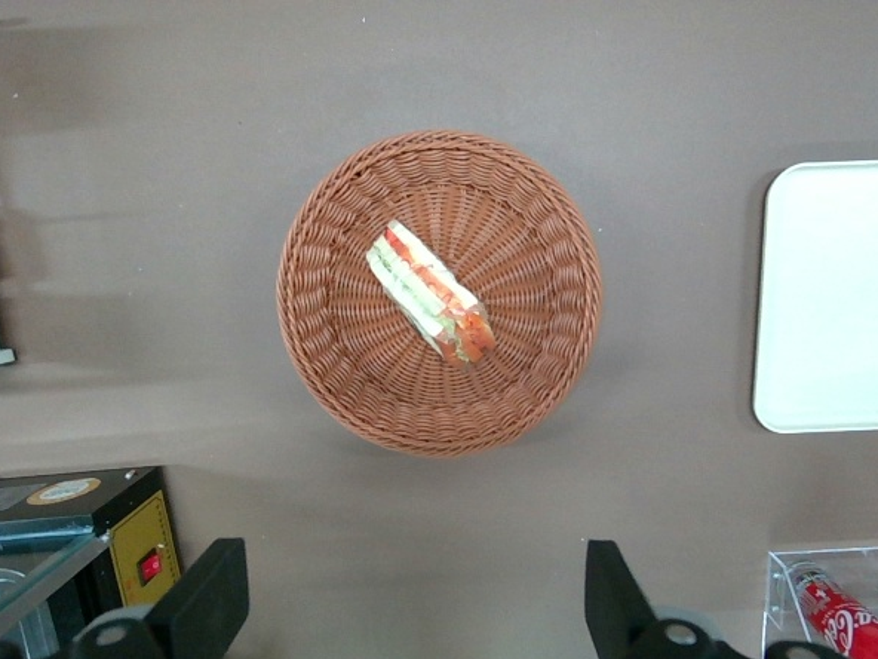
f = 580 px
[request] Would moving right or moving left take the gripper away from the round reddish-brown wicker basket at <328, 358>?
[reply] Right.
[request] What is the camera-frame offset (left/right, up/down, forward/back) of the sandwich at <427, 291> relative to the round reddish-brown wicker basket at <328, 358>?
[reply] 4.1 in to the right; 2.1 in up; 3.9 in back.
